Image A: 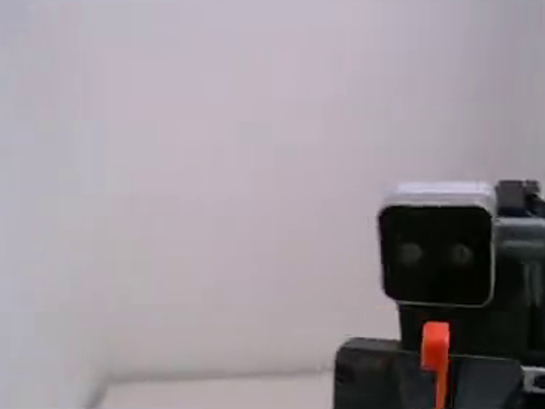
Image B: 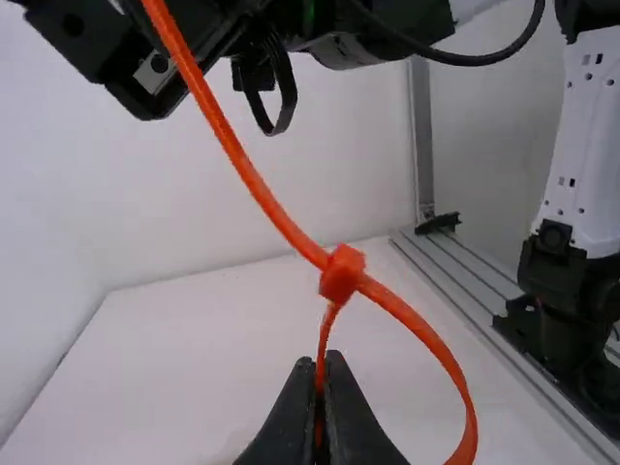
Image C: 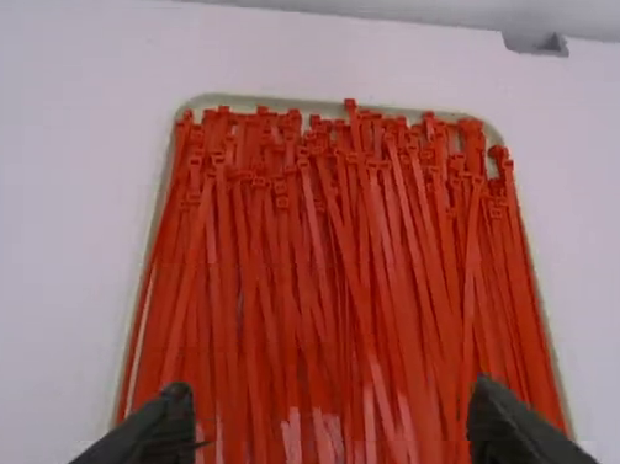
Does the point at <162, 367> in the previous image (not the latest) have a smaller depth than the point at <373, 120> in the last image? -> no
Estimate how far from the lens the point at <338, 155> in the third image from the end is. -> around 0.898 meters
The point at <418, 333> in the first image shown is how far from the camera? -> around 0.230 meters
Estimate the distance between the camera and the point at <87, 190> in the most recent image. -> around 0.339 meters
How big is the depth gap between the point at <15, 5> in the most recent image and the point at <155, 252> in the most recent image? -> around 0.121 meters
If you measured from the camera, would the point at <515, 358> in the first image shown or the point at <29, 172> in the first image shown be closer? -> the point at <515, 358> in the first image shown
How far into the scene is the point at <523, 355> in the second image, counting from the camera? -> around 0.464 meters
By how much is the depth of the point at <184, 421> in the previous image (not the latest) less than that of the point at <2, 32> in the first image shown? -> 0.377 meters
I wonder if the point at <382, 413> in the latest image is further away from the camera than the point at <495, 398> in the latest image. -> yes
